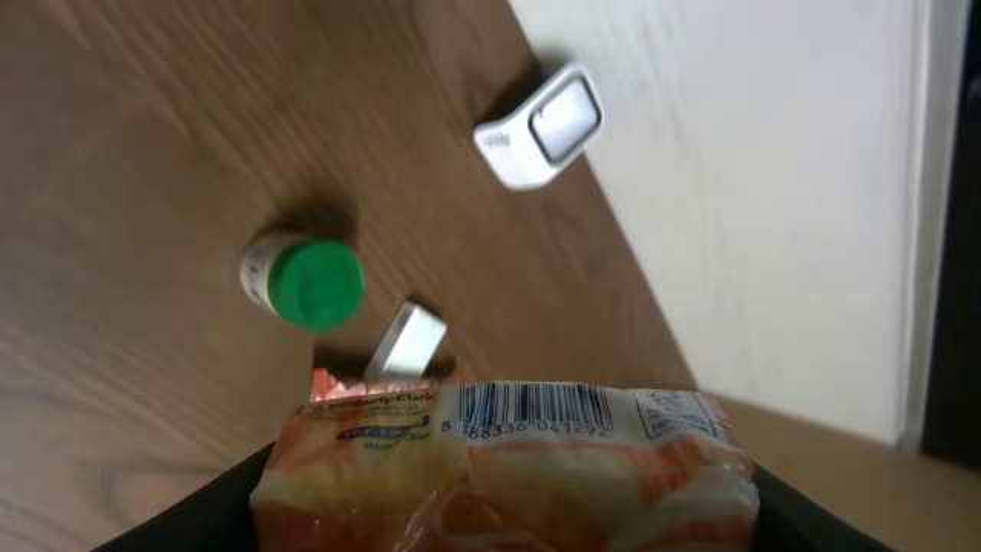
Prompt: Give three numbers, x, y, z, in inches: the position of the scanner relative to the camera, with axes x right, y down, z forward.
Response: (1.9, -6.2, 20.5)

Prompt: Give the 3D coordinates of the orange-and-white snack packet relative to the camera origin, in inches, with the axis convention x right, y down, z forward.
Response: (0.1, 1.0, 2.7)

